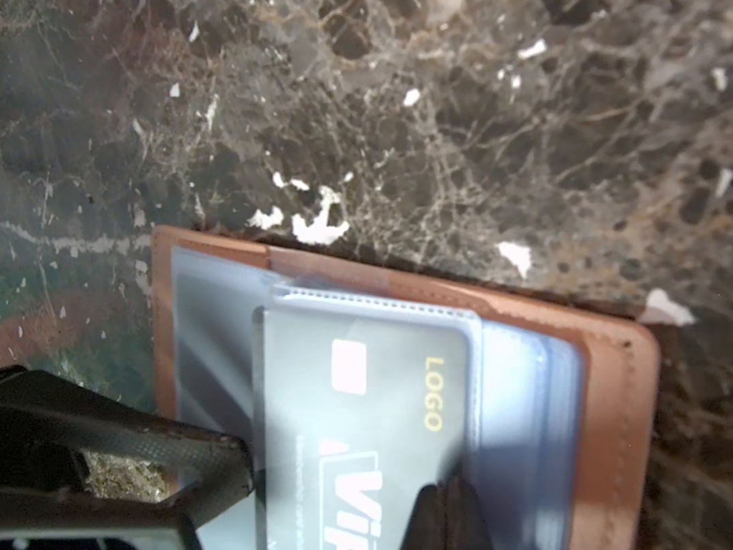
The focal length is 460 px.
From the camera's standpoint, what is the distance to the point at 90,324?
23.6 centimetres

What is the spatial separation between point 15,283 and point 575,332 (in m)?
0.324

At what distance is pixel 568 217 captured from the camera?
0.080 m

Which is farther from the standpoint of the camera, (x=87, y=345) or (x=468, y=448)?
(x=87, y=345)

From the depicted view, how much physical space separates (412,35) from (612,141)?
50 millimetres

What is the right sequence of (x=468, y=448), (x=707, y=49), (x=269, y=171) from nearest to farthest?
(x=707, y=49)
(x=468, y=448)
(x=269, y=171)

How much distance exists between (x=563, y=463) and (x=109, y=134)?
201 mm

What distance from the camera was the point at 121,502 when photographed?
11.4 centimetres

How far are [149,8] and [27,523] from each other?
0.148 m

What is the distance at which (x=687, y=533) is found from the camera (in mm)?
74

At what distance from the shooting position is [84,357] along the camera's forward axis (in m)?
0.244

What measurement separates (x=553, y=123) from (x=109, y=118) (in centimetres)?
18.4

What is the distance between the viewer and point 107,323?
223 millimetres

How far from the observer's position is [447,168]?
97mm

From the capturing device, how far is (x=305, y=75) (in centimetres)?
12.2

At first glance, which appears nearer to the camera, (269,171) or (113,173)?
(269,171)

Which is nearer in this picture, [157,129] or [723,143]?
[723,143]

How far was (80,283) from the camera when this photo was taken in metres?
0.238

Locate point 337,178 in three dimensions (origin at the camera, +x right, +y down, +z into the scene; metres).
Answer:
(-0.007, -0.023, 0.120)

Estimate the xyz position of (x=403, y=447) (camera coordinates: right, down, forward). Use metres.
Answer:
(0.009, 0.034, 0.101)

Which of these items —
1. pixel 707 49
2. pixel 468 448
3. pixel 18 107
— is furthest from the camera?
pixel 18 107

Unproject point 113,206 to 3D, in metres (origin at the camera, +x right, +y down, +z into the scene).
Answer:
(-0.101, -0.027, 0.206)

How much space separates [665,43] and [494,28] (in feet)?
0.105
